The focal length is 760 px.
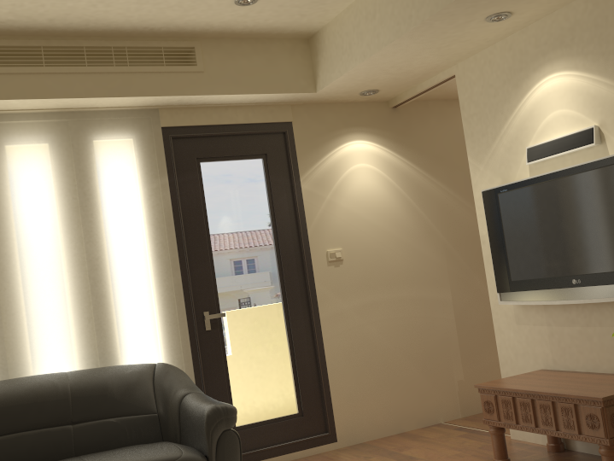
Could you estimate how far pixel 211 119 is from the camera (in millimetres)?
5451

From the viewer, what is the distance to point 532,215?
458 centimetres

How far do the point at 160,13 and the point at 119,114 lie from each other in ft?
2.77

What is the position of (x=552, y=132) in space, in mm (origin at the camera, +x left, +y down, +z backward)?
(-1464, -581, -4523)

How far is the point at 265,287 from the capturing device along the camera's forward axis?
5546mm

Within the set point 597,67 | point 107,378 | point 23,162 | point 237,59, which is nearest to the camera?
point 597,67

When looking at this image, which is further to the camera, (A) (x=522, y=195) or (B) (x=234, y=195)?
(B) (x=234, y=195)

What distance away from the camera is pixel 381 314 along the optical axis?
5862mm

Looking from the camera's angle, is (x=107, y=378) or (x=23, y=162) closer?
(x=107, y=378)

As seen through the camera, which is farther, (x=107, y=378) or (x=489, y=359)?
(x=489, y=359)

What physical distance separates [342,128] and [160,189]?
1.55 metres

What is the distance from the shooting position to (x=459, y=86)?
17.3 feet

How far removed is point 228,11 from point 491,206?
208cm

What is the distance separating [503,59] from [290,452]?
307 cm

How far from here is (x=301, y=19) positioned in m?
5.11

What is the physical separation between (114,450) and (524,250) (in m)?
2.70

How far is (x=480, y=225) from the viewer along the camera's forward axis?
5213 millimetres

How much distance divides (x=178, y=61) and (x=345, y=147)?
144cm

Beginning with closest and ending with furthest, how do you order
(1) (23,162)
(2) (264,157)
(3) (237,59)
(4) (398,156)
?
(1) (23,162) → (3) (237,59) → (2) (264,157) → (4) (398,156)

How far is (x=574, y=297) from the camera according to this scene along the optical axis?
435 cm

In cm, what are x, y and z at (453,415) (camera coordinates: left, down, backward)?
(-117, 148, -602)

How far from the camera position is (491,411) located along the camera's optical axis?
4.45 metres

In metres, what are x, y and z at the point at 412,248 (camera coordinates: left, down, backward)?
(-0.84, 0.14, -6.05)
